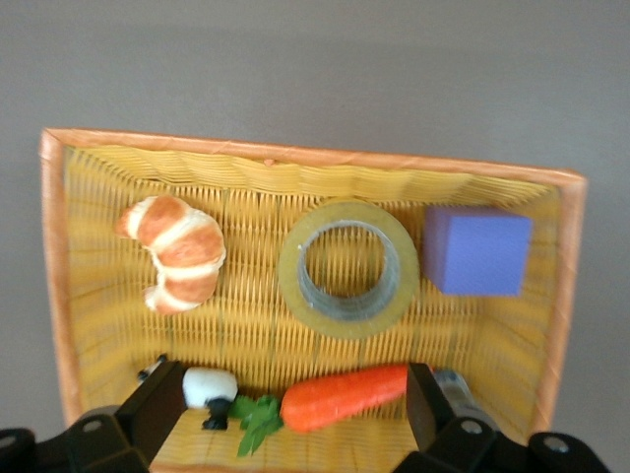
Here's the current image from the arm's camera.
The tape is the target. Which way does the basket at (504, 342) have to move in the image to reach it, right or left? Answer in JSON. Answer: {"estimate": "left"}
Is the gripper opening of 0.2 m too narrow to fit around the tape? Answer in JSON. Answer: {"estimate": false}
